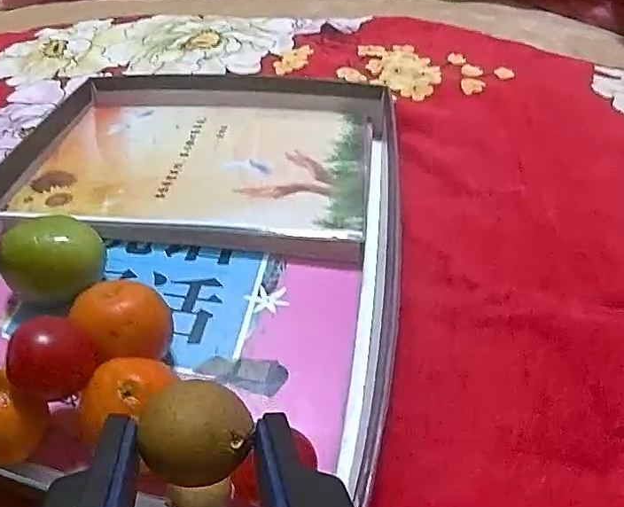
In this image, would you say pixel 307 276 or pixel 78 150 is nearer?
pixel 307 276

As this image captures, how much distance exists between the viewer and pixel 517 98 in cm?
38.1

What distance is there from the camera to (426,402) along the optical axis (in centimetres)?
20.5

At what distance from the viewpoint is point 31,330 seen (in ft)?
0.546

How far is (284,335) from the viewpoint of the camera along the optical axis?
0.232m

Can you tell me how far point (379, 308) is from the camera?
229 mm

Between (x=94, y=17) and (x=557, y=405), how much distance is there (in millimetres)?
674

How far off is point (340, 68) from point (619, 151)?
226 mm

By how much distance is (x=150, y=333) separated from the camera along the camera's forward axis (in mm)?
195

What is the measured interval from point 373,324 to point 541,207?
0.136 metres

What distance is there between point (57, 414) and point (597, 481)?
0.722ft

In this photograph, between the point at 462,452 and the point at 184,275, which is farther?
the point at 184,275

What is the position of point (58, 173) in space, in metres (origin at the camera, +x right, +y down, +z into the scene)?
(-0.158, -0.053, 0.313)

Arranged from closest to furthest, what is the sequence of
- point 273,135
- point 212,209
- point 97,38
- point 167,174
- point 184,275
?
point 184,275, point 212,209, point 167,174, point 273,135, point 97,38

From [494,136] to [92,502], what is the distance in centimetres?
33.3

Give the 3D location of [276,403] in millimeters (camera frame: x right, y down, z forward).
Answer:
(-13, 58, 206)

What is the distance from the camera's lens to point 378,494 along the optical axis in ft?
0.579

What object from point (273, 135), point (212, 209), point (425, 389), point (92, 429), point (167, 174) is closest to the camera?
point (92, 429)

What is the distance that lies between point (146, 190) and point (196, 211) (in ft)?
0.132

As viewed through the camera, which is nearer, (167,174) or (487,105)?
(167,174)

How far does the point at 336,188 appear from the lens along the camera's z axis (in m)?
0.299

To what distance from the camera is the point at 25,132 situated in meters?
0.371

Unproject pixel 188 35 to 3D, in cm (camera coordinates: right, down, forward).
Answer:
(-11.3, -21.6, 49.5)
